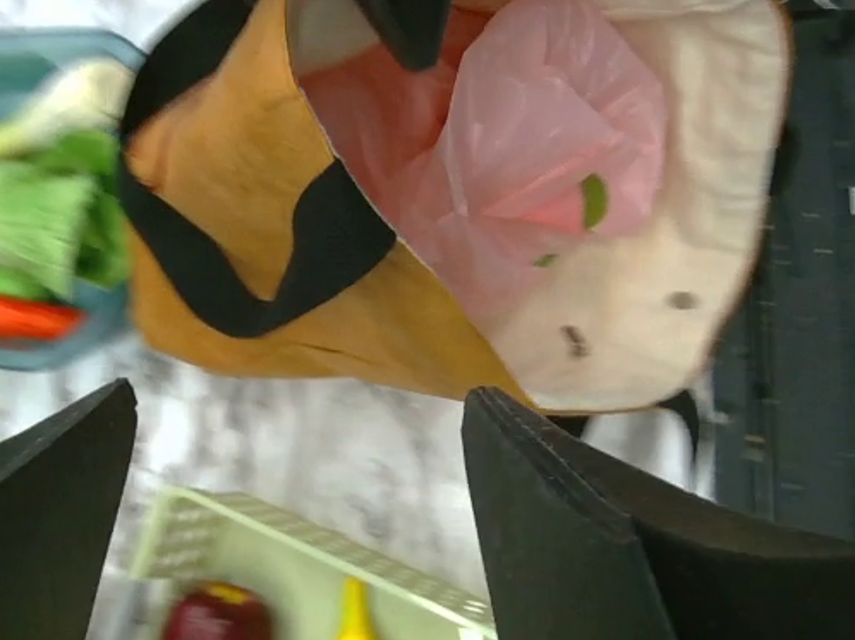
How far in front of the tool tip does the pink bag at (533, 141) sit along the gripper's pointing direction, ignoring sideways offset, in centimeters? 18.3
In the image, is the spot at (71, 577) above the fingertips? no
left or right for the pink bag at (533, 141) right
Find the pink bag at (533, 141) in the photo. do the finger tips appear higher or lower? lower
